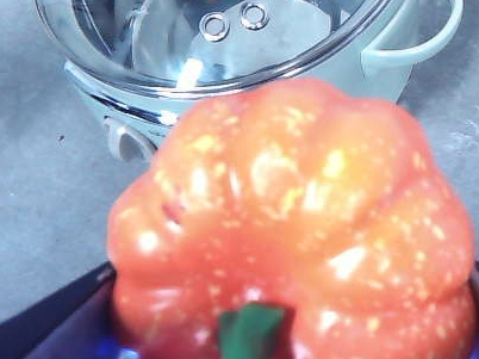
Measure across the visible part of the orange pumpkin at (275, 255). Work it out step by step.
Actual size ≈ 6.9 cm
Edge pixels: (109, 225), (469, 290)
Size in pixels = √((469 - 109)² + (290 - 225)²) = 366 px
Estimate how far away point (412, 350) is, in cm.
8.8
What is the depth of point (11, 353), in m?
0.073
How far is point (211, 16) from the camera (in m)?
0.456
